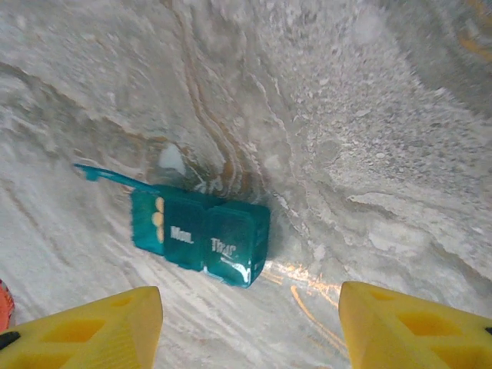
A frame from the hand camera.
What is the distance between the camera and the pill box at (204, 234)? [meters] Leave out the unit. 0.158
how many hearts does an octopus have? An octopus has three hearts.
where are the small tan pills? in the pill box's open compartment
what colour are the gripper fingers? The gripper fingers are yellow.
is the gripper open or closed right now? open
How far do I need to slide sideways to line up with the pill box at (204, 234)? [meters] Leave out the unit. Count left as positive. 0.023
